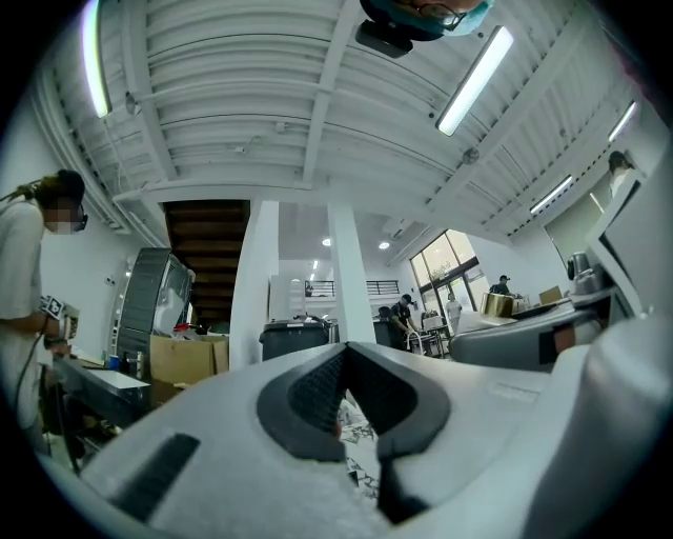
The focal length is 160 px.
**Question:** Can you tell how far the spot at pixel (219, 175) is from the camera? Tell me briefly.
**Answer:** From the lens, the spot at pixel (219, 175) is about 129.9 cm away.

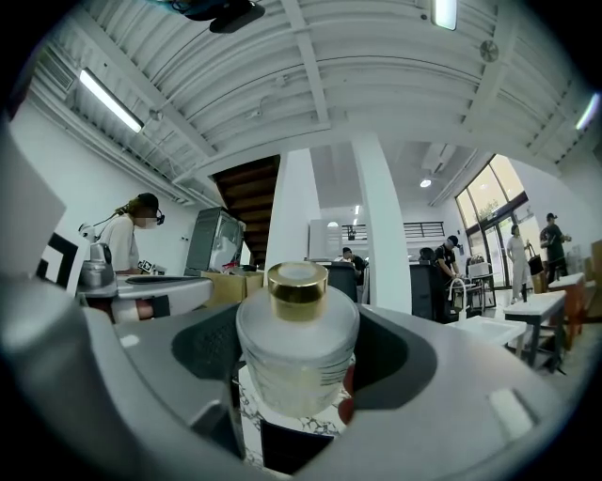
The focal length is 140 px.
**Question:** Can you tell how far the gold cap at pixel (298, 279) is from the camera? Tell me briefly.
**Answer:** From the lens, the gold cap at pixel (298, 279) is about 6.1 cm away.

